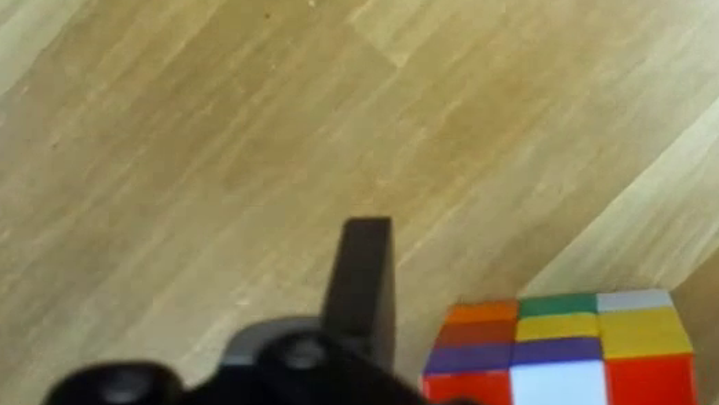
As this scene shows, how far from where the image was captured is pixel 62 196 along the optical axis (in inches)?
10.61

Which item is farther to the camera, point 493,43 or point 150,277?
point 150,277

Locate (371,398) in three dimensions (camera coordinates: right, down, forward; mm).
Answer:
(1, 20, 107)

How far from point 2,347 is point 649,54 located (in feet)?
0.60

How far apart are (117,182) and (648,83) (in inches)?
5.35

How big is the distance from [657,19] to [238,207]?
0.377 feet

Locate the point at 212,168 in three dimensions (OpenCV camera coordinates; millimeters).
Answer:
(-36, -9, 262)

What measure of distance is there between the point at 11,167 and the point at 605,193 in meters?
0.15

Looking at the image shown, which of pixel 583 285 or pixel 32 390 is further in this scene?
pixel 32 390

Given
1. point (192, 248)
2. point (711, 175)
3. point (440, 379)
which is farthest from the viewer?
point (192, 248)

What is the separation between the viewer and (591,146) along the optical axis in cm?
24.5

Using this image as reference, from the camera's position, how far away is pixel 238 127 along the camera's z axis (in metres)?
0.26

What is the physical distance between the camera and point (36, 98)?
0.877ft

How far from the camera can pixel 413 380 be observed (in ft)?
0.85

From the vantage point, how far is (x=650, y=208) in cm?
24.5

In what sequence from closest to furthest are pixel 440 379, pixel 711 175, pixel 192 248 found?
pixel 440 379 → pixel 711 175 → pixel 192 248

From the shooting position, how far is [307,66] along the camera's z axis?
254mm

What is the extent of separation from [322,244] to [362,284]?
0.12m

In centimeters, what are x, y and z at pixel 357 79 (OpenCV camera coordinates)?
(0.0, -3.1, 25.3)

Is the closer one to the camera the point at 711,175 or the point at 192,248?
the point at 711,175

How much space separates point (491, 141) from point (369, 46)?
3.8cm

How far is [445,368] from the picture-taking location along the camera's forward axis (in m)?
0.20

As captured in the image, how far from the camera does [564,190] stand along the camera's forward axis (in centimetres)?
24.8
